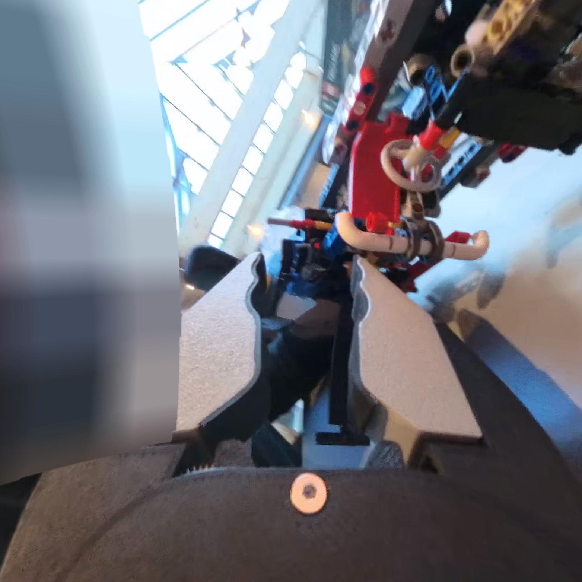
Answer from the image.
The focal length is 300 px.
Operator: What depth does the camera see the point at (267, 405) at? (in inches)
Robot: That's 3.2 inches.
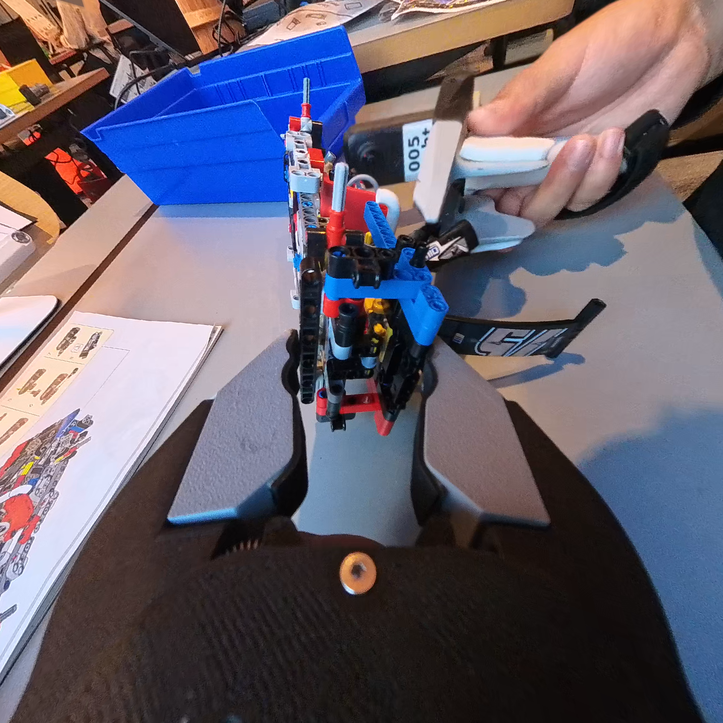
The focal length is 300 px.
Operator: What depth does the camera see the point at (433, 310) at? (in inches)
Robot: That's 4.0 inches.
